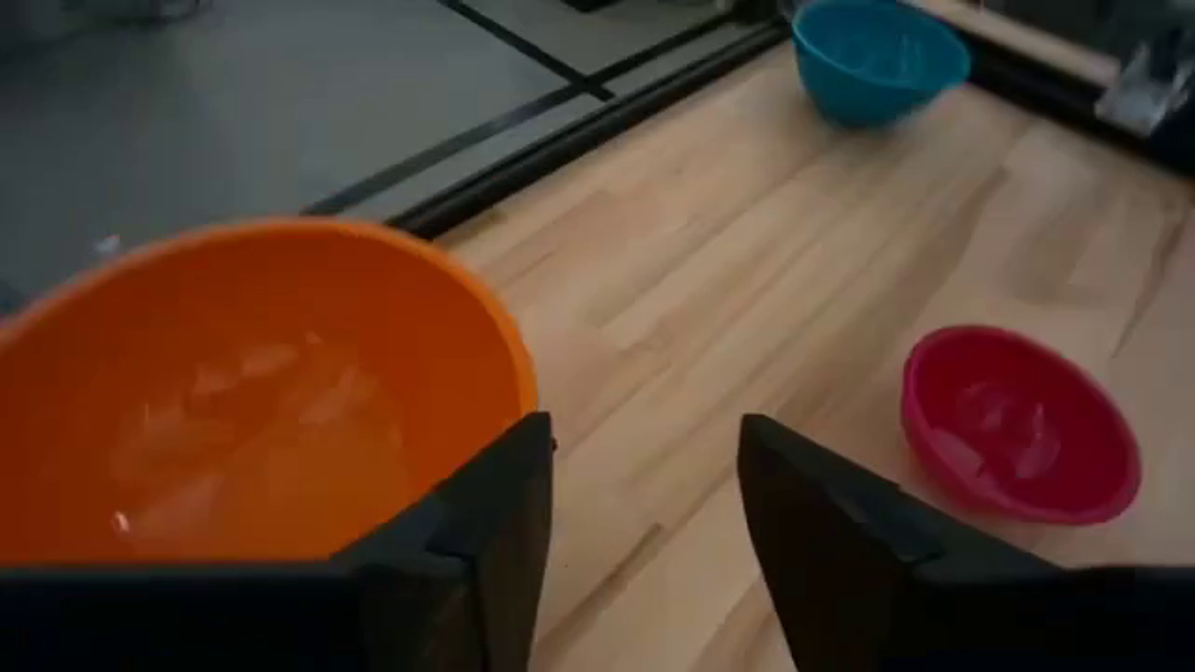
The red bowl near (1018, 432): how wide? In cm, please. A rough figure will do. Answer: 12 cm
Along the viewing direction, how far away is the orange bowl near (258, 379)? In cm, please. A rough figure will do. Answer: 31 cm
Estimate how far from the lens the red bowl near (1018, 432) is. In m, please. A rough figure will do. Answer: 0.34 m
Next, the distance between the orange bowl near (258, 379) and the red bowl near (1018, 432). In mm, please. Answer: 413 mm
